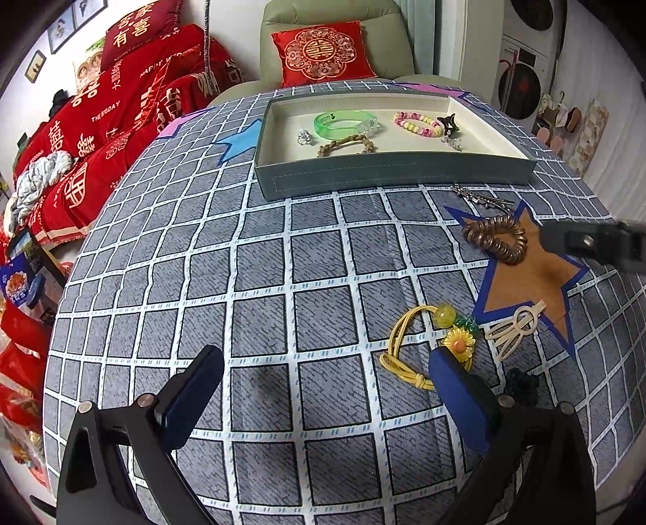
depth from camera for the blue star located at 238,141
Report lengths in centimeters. ~28.5 cm
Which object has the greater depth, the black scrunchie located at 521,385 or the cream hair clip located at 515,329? the cream hair clip
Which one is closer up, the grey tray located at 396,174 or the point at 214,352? the point at 214,352
